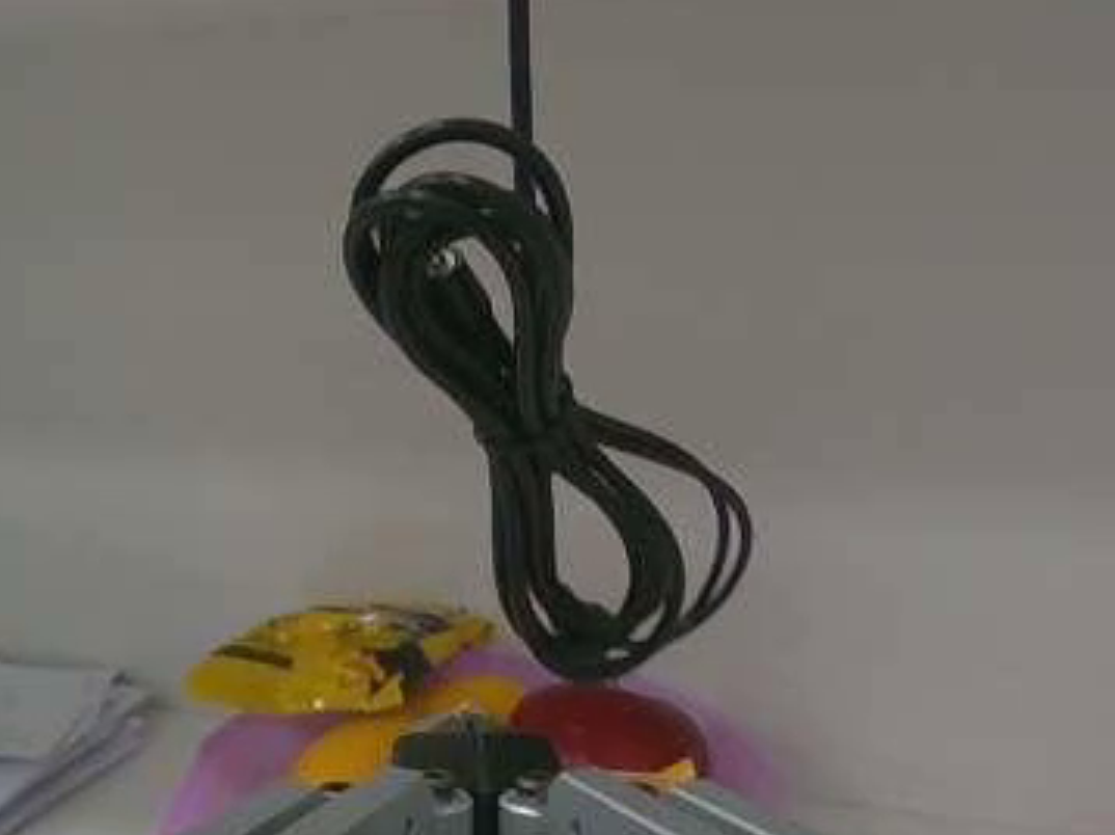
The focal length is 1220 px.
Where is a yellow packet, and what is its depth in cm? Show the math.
Position in the image: (331, 658)
Opposite edges: (196, 665), (452, 655)
Size in the image = √((452 - 196)² + (665 - 655)²) = 256 px
Physical size ≈ 10.0 cm
Depth = focal length × physical size / size in the image = 1220 × 10.0 / 256 = 47.7 cm
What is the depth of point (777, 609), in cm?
49.6
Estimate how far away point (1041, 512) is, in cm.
44.9
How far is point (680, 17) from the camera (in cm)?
44.3
